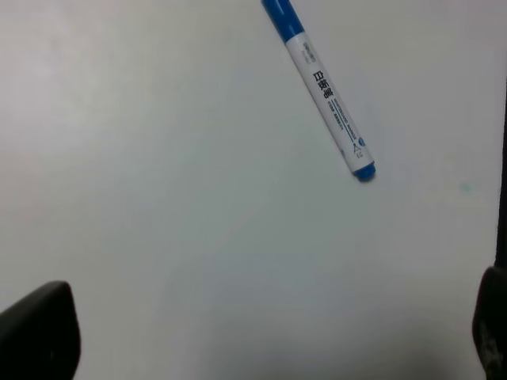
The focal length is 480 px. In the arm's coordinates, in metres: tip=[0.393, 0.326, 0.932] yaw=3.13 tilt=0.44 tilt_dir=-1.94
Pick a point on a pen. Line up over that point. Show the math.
Pen: at (344, 131)
Spot straight below the gripper: (215, 240)
Gap right in the picture ≈ 0.082 m
Gap up in the picture ≈ 0.071 m
Picture right, in the arm's axes = (cos(yaw), sin(yaw)) = (cos(3.13), sin(3.13)) = (-1.000, 0.012)
Picture up, in the arm's axes = (-sin(yaw), cos(yaw)) = (-0.012, -1.000)
Move = gap right × picture right + gap up × picture up = 0.082 × (-1.000, 0.012) + 0.071 × (-0.012, -1.000) = (-0.083, -0.070) m
Goal = tip + move = (0.393, 0.326) + (-0.083, -0.070) = (0.310, 0.256) m
Distance to move = √((-0.083)² + (-0.070)²) = 0.109 m
Lined up already (within 0.02 m)? 0.109 ≥ 0.02, so no
